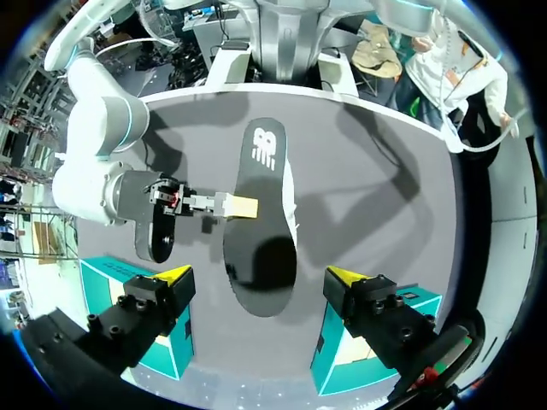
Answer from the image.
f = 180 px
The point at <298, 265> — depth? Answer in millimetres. Approximately 452 millimetres.
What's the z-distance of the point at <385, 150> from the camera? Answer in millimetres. Maybe 489 millimetres.
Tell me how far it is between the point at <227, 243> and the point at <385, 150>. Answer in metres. Approximately 0.568 metres.
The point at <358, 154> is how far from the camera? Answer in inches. 19.2 inches, roughly.
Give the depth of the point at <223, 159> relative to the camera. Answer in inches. The depth is 19.1 inches.
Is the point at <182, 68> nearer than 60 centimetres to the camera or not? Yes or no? No
